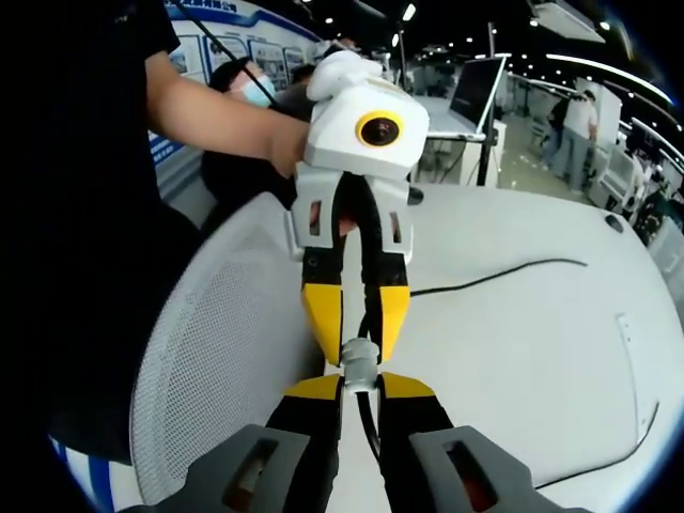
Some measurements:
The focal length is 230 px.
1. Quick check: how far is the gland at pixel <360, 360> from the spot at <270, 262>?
roughly 22.5cm
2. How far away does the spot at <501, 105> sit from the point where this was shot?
294.8cm.
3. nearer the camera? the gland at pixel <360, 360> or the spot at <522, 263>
It's the gland at pixel <360, 360>.
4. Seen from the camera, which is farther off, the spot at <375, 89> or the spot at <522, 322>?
It's the spot at <522, 322>.
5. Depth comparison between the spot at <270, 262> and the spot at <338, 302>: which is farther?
My answer is the spot at <270, 262>.
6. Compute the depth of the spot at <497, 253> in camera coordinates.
Maybe 36.1cm.
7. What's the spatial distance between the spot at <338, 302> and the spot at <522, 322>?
Looks like 30.5cm.
